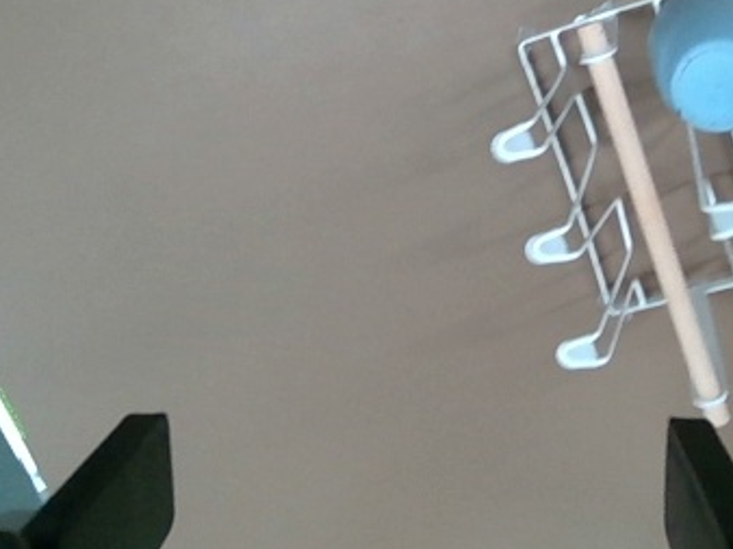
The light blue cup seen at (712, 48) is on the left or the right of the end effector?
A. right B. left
A.
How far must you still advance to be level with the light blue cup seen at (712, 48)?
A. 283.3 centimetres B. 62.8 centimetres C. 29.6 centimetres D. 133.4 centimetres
C.
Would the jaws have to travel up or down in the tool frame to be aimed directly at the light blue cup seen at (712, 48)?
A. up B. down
A.
